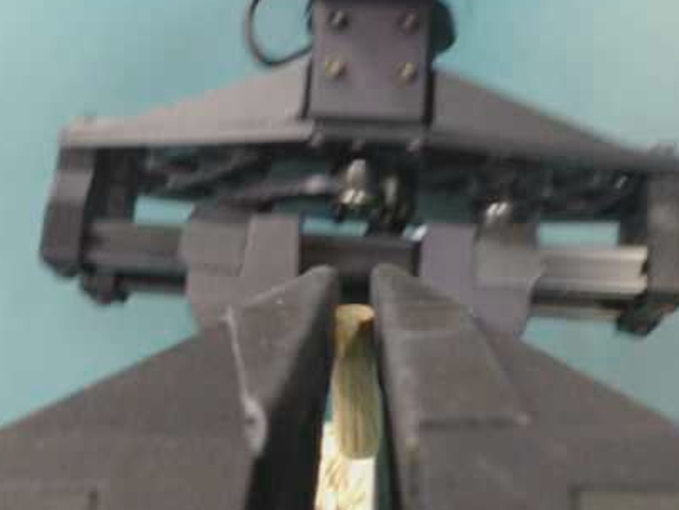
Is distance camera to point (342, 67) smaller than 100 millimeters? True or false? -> False.
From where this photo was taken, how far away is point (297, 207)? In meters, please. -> 0.248 meters.
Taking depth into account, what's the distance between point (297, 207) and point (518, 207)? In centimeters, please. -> 5.1 centimeters.
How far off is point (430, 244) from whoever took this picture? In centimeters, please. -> 22.1 centimeters.
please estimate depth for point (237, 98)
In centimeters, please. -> 24.0 centimeters.
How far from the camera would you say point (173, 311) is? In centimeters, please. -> 33.4 centimeters.
